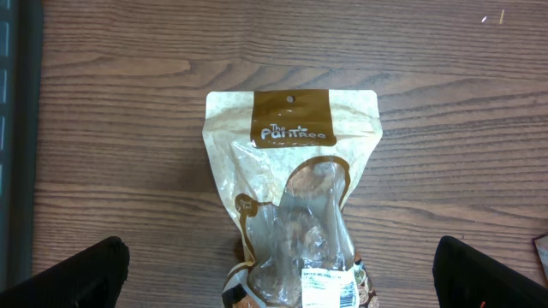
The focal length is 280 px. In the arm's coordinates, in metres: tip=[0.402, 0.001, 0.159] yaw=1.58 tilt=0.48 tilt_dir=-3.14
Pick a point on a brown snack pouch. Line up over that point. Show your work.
Brown snack pouch: pixel (292, 139)
Spot straight below the gripper: (273, 198)
Gap right in the picture ≈ 0.015 m
Gap up in the picture ≈ 0.048 m
Picture right, in the arm's axes = (cos(yaw), sin(yaw)) = (cos(1.58), sin(1.58)) = (-0.009, 1.000)
Picture up, in the arm's axes = (-sin(yaw), cos(yaw)) = (-1.000, -0.009)
Move = gap right * picture right + gap up * picture up = 0.015 * (-0.009, 1.000) + 0.048 * (-1.000, -0.009) = (-0.048, 0.015) m
New position = tip + move = (0.402, 0.001) + (-0.048, 0.015) = (0.354, 0.016) m
Length of the move = sqrt((-0.048)^2 + 0.015^2) = 0.050 m
Already lined up (within 0.02 m)? 0.050 >= 0.02, so no
